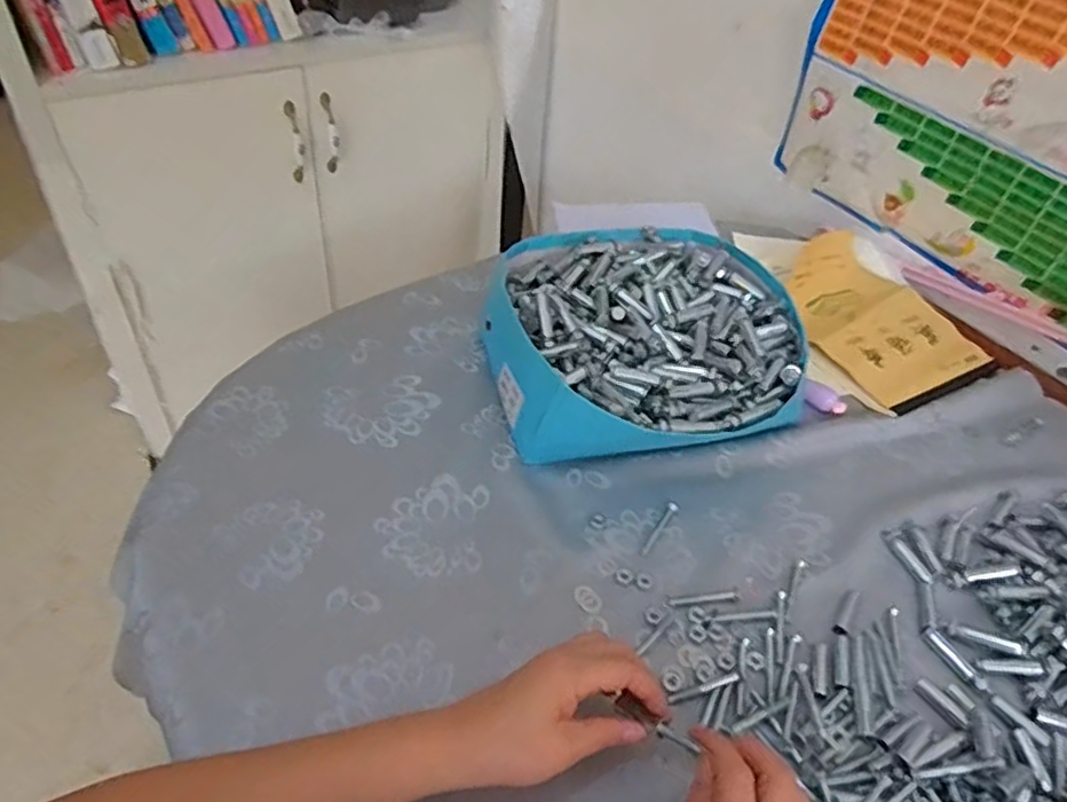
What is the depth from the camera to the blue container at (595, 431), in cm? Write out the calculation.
Edges: (480, 342), (807, 342)
True span parallel to the image plane ≈ 31.6 cm
Span in the image = 807 - 480 = 327 px
Focal length ≈ 710 px
Distance from the camera = focal length * true span / span in the image = 710 * 31.6 / 327 = 68.6 cm
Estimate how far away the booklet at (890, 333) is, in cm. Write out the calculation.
Edges: (800, 248), (952, 390)
True span parallel to the image plane ≈ 23.4 cm
Span in the image = sqrt((952 - 800)^2 + (390 - 248)^2) = 208 px
Distance from the camera = focal length * true span / span in the image = 710 * 23.4 / 208 = 79.9 cm
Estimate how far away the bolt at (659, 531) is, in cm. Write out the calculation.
Edges: (676, 502), (641, 555)
True span parallel to the image plane ≈ 5.2 cm
Span in the image = sqrt((676 - 641)^2 + (555 - 502)^2) = 64 px
Distance from the camera = focal length * true span / span in the image = 710 * 5.2 / 64 = 57.7 cm
